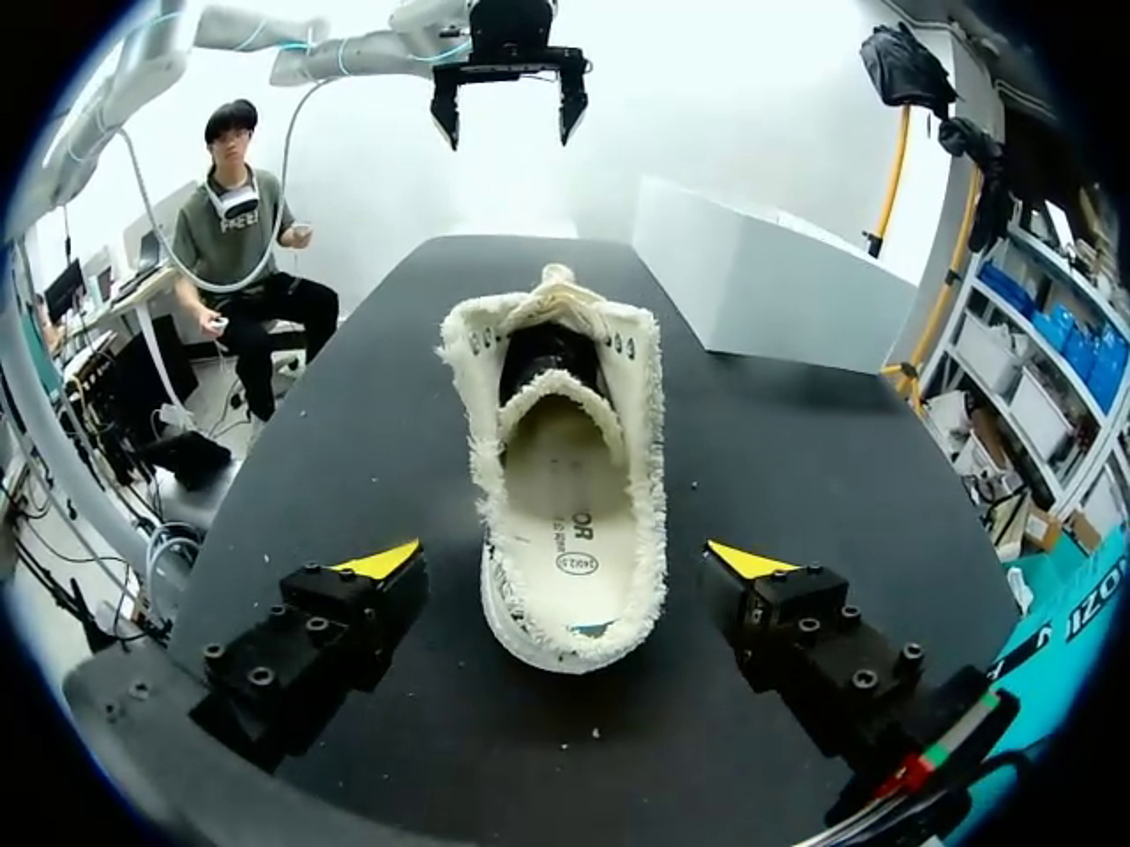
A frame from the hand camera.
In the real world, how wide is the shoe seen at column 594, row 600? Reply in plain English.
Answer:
Maybe 7.2cm.
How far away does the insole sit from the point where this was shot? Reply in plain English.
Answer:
14.0cm, roughly.
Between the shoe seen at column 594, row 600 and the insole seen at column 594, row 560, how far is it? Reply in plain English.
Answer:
1.8cm
